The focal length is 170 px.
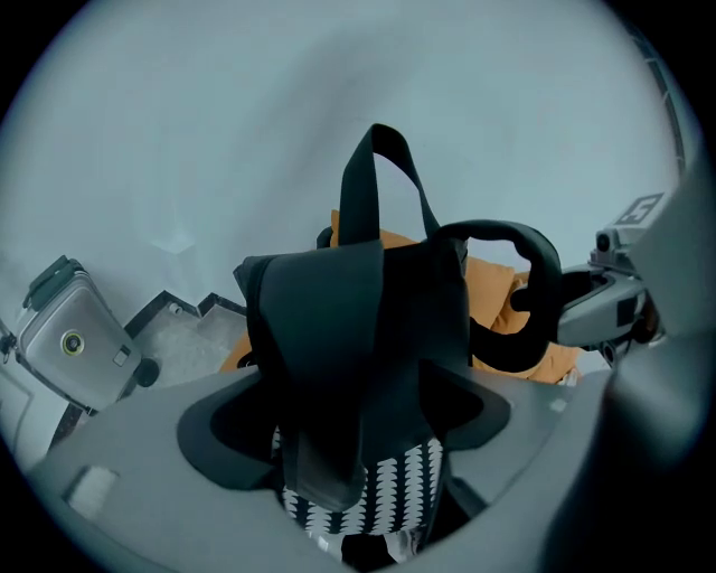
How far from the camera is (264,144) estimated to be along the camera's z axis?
1.264ft

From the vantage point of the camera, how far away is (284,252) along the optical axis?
0.593 metres

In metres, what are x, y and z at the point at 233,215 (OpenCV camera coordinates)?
(-0.463, -0.259, 0.523)

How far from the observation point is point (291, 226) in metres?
0.535

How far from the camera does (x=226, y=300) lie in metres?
0.810

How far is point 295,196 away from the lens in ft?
1.563

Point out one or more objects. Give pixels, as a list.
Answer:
- top handle [370,180]
- backpack [359,335]

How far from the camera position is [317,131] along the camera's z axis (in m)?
0.365

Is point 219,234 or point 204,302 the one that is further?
point 204,302

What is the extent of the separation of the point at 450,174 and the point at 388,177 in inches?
7.04

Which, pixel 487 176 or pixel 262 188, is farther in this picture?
pixel 262 188

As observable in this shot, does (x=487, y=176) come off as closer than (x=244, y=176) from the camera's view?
Yes

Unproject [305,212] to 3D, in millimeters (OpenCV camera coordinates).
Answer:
(-163, -232, 503)

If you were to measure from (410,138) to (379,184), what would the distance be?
0.502 feet

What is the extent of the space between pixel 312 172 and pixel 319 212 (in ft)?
0.393

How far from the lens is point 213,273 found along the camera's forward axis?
27.54 inches

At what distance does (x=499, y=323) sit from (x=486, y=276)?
0.576ft

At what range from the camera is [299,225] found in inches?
20.90
